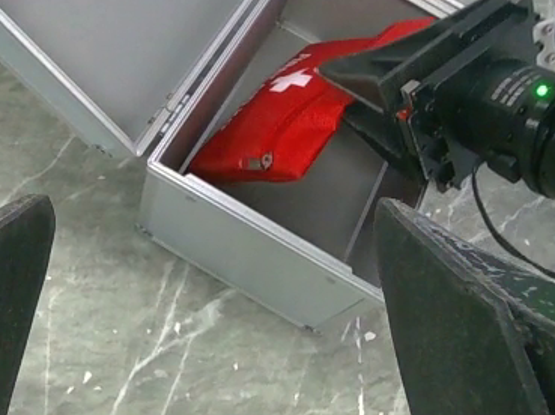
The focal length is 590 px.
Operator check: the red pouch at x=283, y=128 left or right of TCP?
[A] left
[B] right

[B]

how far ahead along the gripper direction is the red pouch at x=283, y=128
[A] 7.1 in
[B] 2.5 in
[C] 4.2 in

[A]

